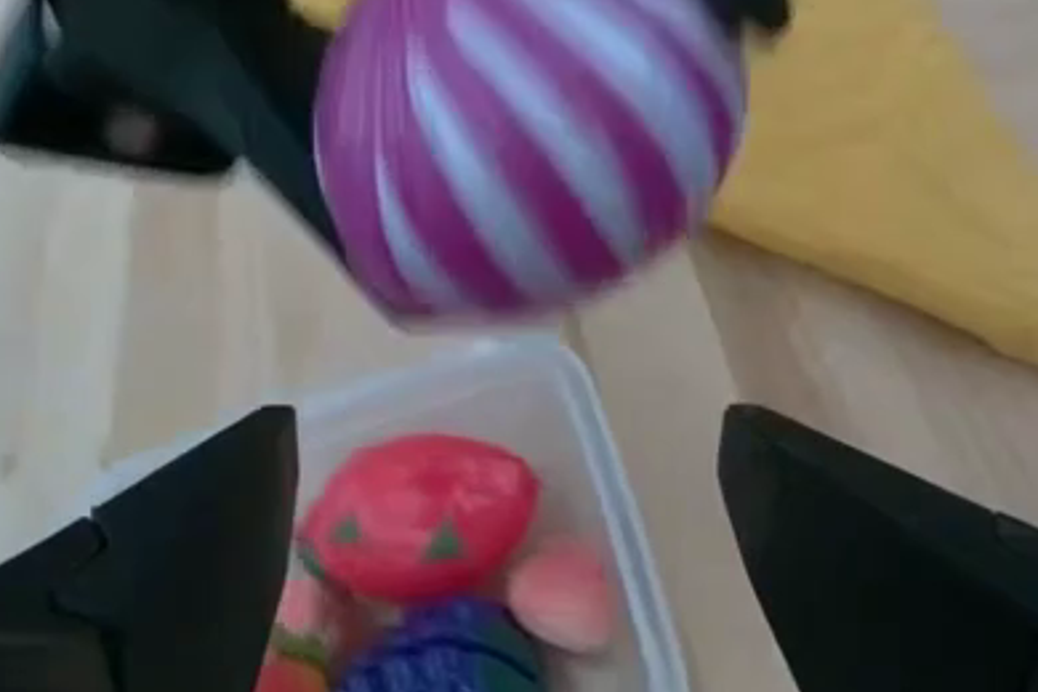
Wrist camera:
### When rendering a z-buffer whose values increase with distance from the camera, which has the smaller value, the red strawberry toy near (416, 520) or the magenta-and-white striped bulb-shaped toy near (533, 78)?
the magenta-and-white striped bulb-shaped toy

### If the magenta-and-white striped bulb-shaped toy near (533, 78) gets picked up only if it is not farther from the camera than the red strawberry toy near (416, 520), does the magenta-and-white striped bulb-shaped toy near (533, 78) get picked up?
yes

